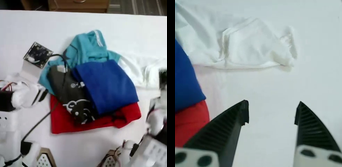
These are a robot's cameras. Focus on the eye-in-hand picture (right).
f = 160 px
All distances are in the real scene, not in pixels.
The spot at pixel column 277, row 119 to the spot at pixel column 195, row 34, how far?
Roughly 20.6 cm

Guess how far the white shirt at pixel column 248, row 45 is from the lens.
Roughly 29.9 cm

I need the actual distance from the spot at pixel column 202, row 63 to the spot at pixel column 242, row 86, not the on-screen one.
Roughly 7.7 cm

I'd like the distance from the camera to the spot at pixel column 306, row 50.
Roughly 35.3 cm

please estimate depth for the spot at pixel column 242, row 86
Roughly 27.7 cm

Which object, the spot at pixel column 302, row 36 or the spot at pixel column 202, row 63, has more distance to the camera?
The spot at pixel column 302, row 36

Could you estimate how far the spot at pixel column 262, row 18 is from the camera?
Roughly 33.5 cm

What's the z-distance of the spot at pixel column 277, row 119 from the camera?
Roughly 28.2 cm

